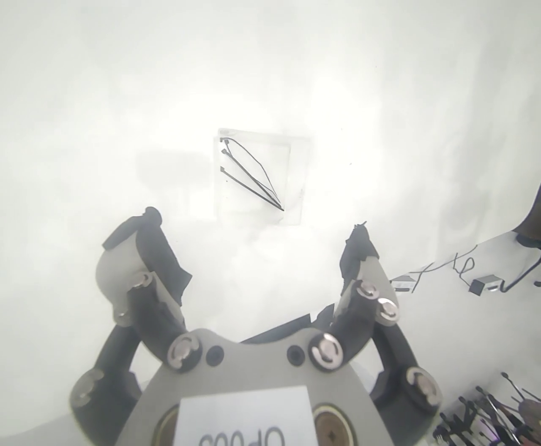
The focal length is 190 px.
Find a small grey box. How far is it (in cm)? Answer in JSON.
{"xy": [484, 285], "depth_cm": 156.0}
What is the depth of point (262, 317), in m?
0.295
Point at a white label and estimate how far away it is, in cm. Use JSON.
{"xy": [245, 415], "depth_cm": 4.7}
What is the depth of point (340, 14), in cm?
20.2
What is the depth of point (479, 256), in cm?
152.3
